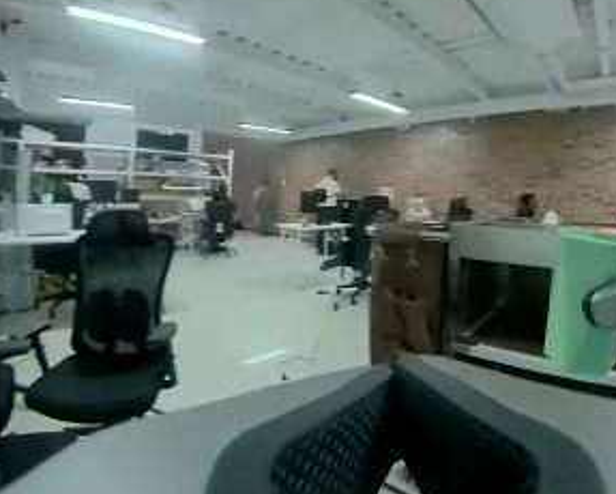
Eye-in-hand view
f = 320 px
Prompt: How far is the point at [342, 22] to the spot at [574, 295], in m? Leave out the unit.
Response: 3.40

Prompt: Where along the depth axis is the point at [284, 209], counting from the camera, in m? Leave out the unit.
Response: 5.77

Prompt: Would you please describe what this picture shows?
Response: It shows a bright, open workspace with a brick wall, desks, office chairs and a few people in the background, seen from above a robot's gripper.

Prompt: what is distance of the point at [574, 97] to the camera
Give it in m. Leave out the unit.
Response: 2.89

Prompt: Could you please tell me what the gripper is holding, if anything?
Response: Nothing that can be seen

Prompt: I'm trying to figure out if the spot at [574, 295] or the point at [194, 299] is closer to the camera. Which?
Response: spot at [574, 295]

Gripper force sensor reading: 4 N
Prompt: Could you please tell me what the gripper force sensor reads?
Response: The gripper force sensor reads 4 N.

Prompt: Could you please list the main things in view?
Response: Office chairs, desks, shelves, people, ceiling lights, a brick wall, a green object, gripper fingers

